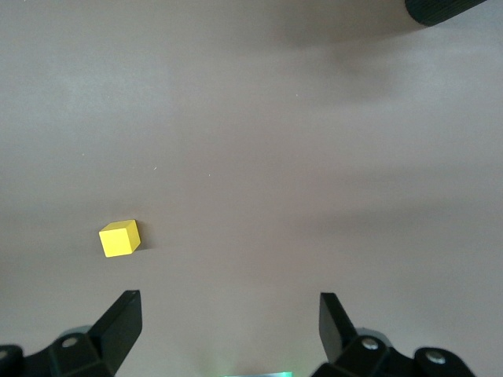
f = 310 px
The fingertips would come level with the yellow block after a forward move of 36.0 cm.
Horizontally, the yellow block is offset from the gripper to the left.
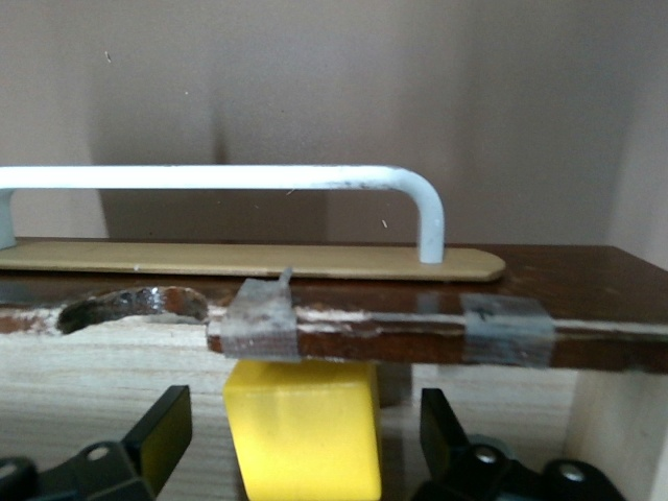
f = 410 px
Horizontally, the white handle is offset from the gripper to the left.
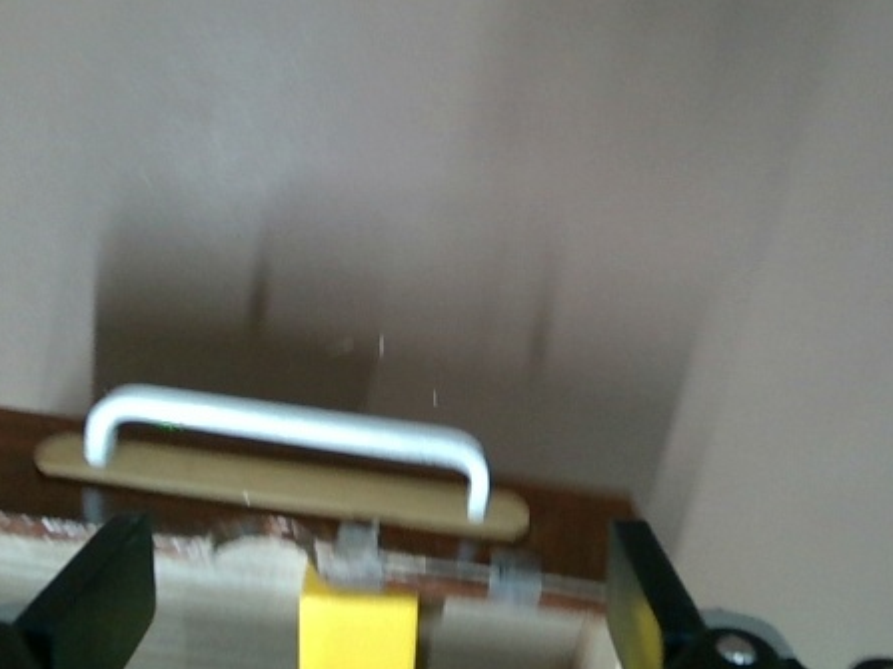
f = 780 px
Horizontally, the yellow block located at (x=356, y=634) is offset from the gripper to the left.
